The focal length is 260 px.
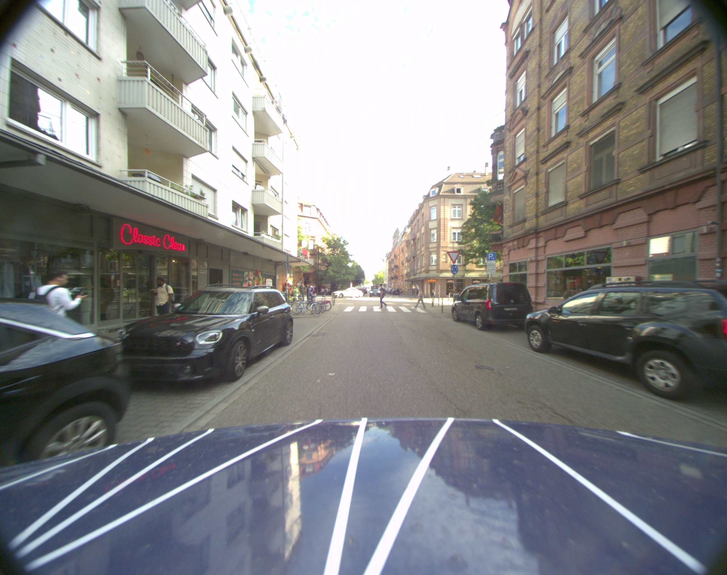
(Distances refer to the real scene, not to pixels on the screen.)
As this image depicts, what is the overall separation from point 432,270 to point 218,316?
3666cm

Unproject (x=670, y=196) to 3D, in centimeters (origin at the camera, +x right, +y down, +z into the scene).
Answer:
(906, -279, 758)

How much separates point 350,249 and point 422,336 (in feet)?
128

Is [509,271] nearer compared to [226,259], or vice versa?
[226,259]

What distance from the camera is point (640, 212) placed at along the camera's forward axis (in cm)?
843

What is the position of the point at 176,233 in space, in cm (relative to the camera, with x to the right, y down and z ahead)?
(-677, -204, 916)

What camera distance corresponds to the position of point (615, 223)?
9.23 metres

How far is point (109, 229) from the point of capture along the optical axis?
717 centimetres

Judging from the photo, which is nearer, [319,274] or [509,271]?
[509,271]

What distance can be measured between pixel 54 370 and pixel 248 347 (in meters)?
2.86

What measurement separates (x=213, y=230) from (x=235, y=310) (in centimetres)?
403

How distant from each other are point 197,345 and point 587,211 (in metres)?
13.9

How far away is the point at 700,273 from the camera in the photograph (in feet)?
22.5

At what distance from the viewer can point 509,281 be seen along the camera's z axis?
16.1 meters

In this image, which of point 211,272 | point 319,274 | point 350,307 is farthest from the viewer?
point 319,274

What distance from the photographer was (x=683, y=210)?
7.29m

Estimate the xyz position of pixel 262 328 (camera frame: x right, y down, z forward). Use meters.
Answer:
(-2.16, 0.81, 5.38)

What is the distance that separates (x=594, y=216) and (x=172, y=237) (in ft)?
52.9

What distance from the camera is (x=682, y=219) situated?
24.0 feet

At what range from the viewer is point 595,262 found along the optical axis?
16359 mm

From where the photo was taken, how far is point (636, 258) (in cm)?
855

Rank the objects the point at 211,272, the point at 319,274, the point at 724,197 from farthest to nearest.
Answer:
the point at 319,274, the point at 211,272, the point at 724,197

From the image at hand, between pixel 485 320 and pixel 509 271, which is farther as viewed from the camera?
pixel 509 271
